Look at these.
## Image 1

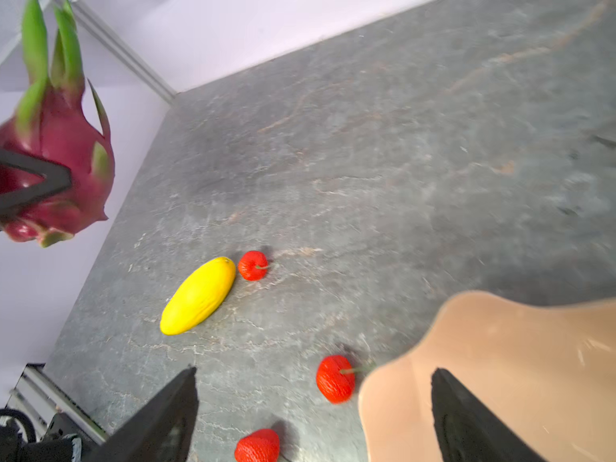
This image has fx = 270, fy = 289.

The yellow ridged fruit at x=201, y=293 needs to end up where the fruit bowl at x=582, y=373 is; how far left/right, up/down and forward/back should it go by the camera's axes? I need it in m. right by 0.329 / down by 0.010 / back by 0.184
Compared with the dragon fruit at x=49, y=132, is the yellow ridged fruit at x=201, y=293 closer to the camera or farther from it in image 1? farther
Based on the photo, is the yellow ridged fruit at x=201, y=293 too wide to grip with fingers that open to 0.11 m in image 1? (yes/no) no
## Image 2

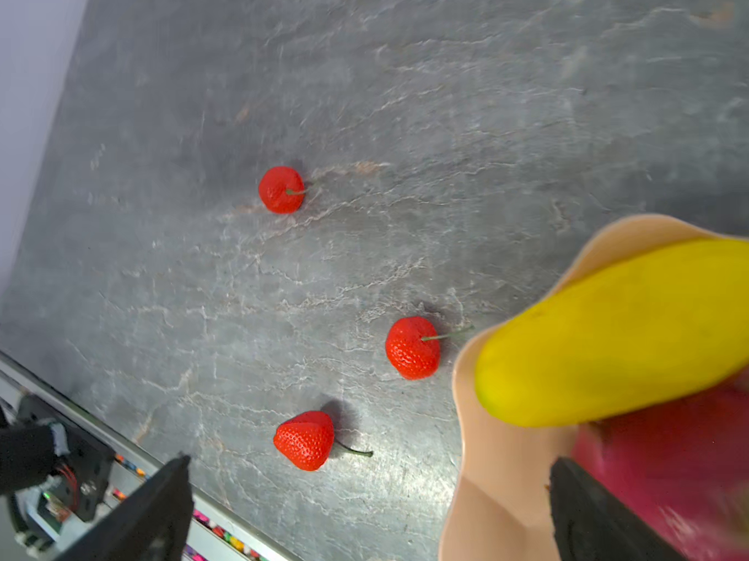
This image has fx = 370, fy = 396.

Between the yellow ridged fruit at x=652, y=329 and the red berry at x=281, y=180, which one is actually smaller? red berry
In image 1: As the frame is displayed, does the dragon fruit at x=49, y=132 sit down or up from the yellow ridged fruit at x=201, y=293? up
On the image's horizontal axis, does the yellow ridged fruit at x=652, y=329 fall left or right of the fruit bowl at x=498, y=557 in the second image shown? right
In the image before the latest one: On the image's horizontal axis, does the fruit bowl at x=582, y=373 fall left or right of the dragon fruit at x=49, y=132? right
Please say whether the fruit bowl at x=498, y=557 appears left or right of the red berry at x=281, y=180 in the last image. right
